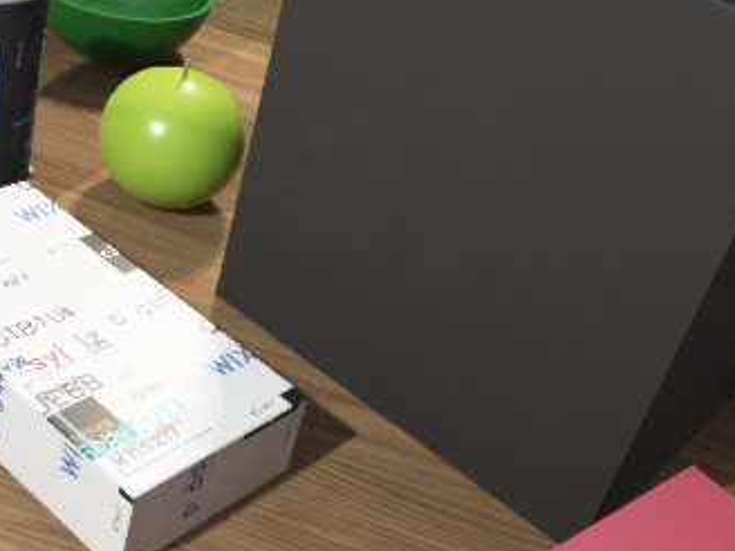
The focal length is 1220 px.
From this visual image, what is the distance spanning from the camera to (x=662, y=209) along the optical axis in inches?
16.46

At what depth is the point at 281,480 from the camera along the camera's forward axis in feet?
1.57

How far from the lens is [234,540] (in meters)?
0.45

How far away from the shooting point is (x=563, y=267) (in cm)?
44.9

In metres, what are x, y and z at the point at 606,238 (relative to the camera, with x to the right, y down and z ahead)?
(0.084, -0.013, 0.435)

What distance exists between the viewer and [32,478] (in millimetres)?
436

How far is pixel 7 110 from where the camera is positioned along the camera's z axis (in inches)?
20.83

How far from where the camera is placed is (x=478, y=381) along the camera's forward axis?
1.608 feet

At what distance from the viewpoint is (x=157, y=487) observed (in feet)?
1.34

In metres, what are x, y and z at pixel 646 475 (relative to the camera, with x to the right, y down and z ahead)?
(0.117, 0.084, 0.524)

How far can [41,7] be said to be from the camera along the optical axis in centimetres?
51.6

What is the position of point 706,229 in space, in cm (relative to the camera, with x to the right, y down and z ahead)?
(11.2, -1.5, 41.1)
